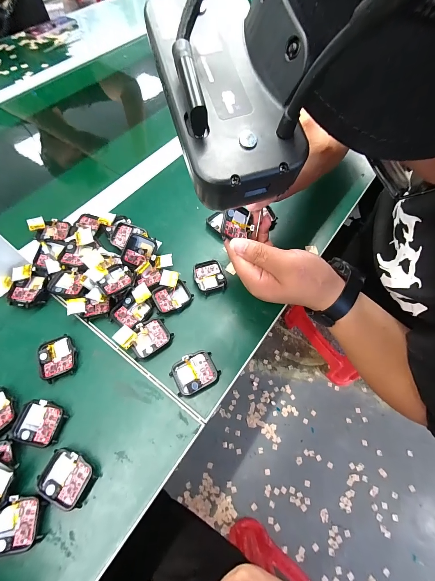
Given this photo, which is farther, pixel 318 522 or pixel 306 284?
pixel 318 522

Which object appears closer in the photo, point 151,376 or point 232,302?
point 151,376

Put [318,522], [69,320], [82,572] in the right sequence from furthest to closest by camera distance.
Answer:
[318,522]
[69,320]
[82,572]

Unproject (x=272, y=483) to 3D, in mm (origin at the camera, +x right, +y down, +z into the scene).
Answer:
(173, 605, 817)

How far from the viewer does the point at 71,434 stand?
0.842ft

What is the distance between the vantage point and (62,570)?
0.212 m

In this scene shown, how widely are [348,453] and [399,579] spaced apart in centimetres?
30.4

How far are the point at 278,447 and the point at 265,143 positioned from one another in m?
0.970

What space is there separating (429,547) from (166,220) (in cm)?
114.4

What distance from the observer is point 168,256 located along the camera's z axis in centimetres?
34.0

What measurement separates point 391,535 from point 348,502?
0.134 metres

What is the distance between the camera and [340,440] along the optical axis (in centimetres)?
87.4

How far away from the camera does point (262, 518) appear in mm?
774

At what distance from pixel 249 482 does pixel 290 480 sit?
0.129 meters

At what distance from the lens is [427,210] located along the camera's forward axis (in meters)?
0.279

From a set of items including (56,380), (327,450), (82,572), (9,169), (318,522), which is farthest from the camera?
(327,450)

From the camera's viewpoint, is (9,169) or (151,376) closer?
(151,376)

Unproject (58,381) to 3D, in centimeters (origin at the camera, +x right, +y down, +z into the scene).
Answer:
(-17.2, 9.8, 28.2)

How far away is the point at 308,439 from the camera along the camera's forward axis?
0.875 metres

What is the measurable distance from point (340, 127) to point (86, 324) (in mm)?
310

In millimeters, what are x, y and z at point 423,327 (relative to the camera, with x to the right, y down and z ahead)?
(232, 41, 294)

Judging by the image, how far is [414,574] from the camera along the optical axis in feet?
2.371

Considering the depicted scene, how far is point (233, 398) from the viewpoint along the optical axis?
37.02 inches
